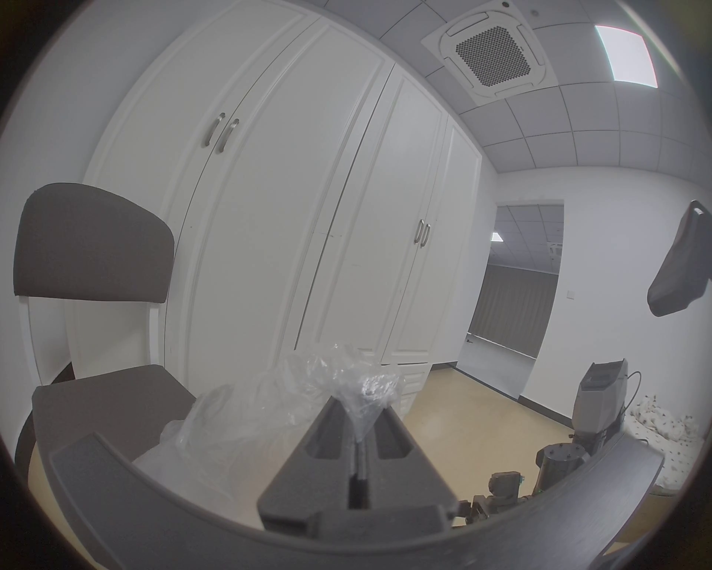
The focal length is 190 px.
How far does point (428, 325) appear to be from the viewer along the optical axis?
37.04 inches

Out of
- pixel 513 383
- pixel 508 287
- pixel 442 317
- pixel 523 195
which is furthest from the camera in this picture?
pixel 508 287

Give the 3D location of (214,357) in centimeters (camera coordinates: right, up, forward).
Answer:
(-41.6, -21.0, 46.7)

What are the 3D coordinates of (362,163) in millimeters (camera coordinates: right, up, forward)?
(24, 420, 588)

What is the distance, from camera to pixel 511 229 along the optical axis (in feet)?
10.726

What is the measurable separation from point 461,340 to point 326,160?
2.552 metres

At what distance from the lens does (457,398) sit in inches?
58.89

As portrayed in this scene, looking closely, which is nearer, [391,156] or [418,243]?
[391,156]

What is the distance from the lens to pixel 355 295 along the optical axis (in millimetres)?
678

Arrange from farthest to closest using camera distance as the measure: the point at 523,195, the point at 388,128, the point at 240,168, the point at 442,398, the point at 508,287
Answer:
the point at 508,287 > the point at 523,195 > the point at 442,398 > the point at 388,128 > the point at 240,168

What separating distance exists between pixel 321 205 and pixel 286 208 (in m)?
0.107

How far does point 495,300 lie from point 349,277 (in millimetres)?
5940

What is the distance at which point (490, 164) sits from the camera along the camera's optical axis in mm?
1997

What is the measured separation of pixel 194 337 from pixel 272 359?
24.4 cm

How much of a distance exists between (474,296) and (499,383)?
125.3 cm

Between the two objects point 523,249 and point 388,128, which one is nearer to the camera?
point 388,128

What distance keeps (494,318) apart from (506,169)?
4443 mm

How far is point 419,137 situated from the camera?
2.242ft

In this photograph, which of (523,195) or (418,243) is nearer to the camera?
(418,243)

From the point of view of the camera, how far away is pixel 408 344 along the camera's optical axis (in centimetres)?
88.6

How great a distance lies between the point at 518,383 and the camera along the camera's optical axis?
2073 millimetres

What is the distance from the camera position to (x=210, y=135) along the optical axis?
344mm

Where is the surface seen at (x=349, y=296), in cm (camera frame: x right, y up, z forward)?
(-2.2, -3.8, 66.5)
